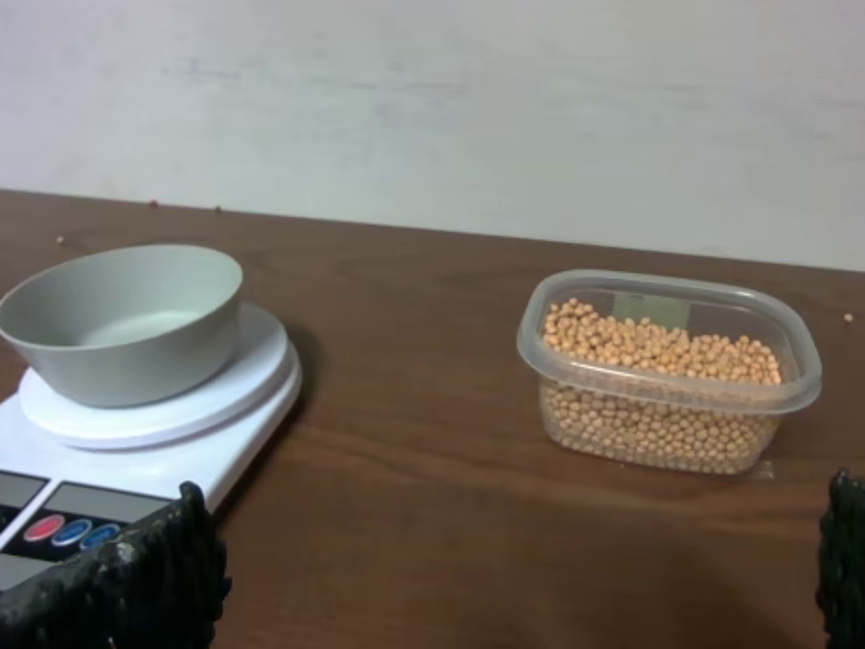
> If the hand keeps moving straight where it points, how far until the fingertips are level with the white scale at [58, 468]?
16.8cm.
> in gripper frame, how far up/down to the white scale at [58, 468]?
Down: 11.2cm.
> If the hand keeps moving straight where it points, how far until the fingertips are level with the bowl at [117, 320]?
26.6cm.
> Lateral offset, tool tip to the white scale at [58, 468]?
Left: 22.3cm.
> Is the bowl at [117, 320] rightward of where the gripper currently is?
No.
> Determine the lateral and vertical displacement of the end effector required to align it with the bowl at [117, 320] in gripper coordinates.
Left: 24.2cm, down: 7.5cm.
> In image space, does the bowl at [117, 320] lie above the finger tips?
Yes.
